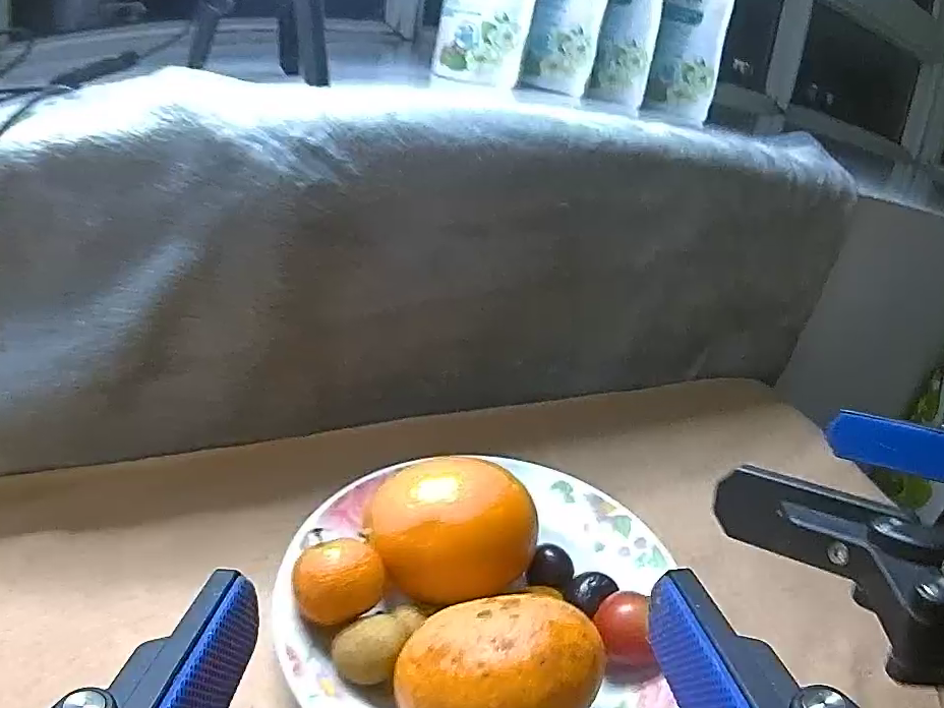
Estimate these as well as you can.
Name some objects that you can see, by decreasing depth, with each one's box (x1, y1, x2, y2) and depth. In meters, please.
large orange fruit: [366, 457, 537, 605]; 0.244 m
red tomato: [594, 591, 655, 664]; 0.236 m
large orange fruit: [292, 539, 386, 627]; 0.226 m

